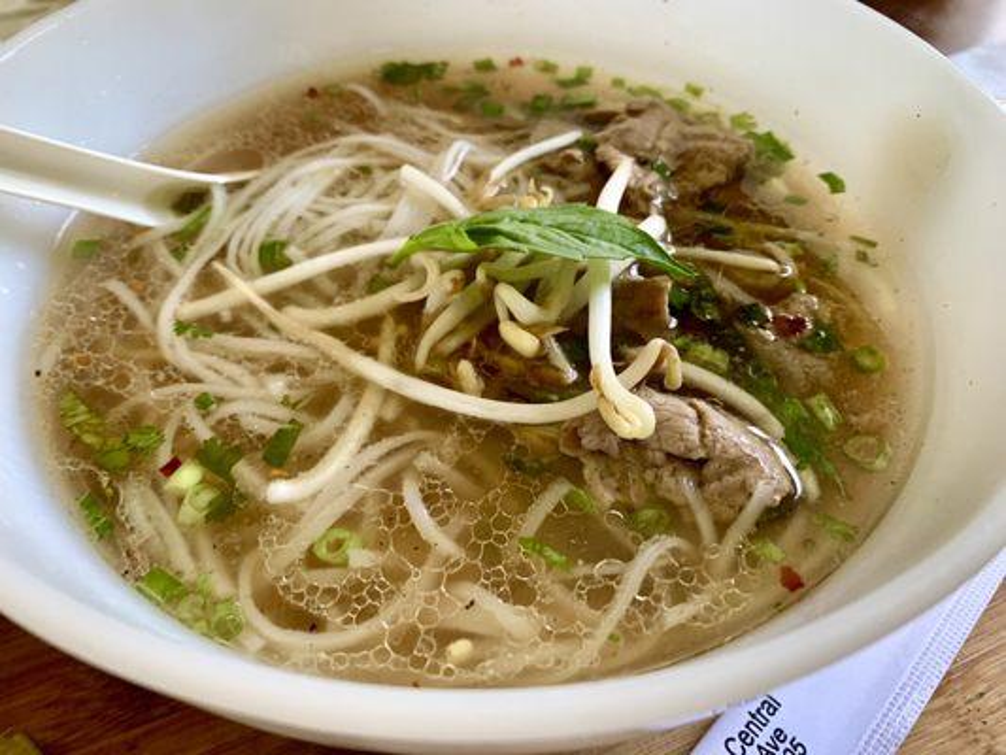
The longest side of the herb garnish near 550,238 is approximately 0.06 meters.
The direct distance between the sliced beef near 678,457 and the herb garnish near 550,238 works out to 0.05 meters.
